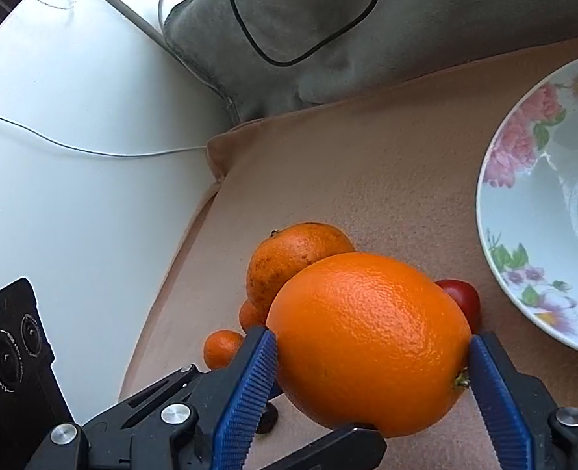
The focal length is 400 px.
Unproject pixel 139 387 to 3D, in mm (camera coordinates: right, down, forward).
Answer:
(-184, 176, 430)

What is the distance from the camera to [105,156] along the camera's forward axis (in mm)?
451

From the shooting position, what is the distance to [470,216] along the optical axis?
219 mm

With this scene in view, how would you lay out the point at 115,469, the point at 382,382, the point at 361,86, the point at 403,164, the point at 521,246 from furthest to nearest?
the point at 361,86
the point at 403,164
the point at 521,246
the point at 382,382
the point at 115,469

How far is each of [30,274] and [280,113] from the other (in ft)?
1.163

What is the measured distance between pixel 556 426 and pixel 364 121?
0.330 meters

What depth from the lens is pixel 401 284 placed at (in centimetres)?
11.8

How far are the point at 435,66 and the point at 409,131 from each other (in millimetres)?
57

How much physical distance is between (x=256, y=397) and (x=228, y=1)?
0.367 metres

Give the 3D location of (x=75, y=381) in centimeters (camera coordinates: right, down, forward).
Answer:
(-27.3, 17.6, 42.3)

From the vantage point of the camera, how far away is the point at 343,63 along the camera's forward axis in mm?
339

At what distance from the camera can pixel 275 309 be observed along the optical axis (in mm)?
133

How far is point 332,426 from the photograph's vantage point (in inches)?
4.57

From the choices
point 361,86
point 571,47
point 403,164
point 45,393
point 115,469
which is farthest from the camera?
point 361,86

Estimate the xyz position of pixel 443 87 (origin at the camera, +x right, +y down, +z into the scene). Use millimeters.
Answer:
(121, -121, 291)

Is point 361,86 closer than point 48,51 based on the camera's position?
Yes

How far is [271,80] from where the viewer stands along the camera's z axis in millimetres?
443

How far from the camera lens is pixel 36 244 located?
398mm

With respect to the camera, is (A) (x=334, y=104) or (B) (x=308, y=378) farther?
(A) (x=334, y=104)

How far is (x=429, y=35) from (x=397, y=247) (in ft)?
0.504

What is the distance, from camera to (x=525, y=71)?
8.87 inches

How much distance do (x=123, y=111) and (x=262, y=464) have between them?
16.64 inches

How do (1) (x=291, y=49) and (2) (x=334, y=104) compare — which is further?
(2) (x=334, y=104)
